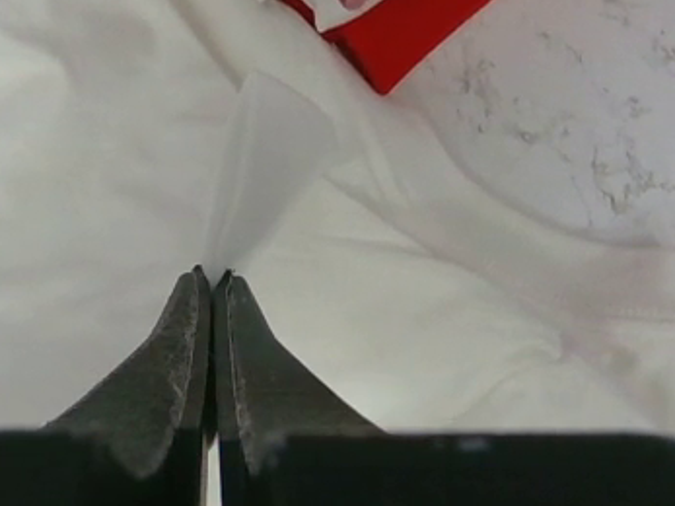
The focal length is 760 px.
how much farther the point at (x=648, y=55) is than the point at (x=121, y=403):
16.4 cm
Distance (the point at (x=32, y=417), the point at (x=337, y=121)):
13.8 cm
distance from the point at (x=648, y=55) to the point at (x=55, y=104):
18.7 cm
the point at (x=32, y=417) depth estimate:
24.3 cm
